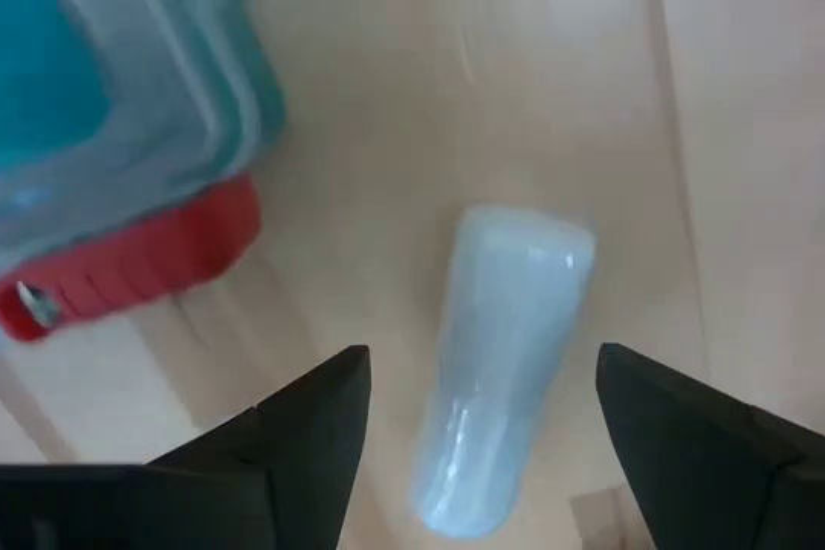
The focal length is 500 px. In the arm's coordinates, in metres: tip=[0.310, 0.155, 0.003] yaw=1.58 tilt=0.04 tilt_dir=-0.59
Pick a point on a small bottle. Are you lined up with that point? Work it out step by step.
Small bottle: pixel (524, 252)
Where the gripper would land: (484, 360)
Gap right in the picture ≈ 0.007 m
Gap up in the picture ≈ 0.024 m
Picture right, in the arm's axes = (cos(yaw), sin(yaw)) = (cos(1.58), sin(1.58)) = (-0.009, 1.000)
Picture up, in the arm's axes = (-sin(yaw), cos(yaw)) = (-1.000, -0.009)
Move = gap right · picture right + gap up · picture up = 0.007 · (-0.009, 1.000) + 0.024 · (-1.000, -0.009) = (-0.024, 0.007) m
New position = tip + move = (0.310, 0.155) + (-0.024, 0.007) = (0.286, 0.162) m
Distance to move = √((-0.024)² + 0.007²) = 0.025 m
Lined up (within 0.02 m)? 0.025 ≥ 0.02, so no
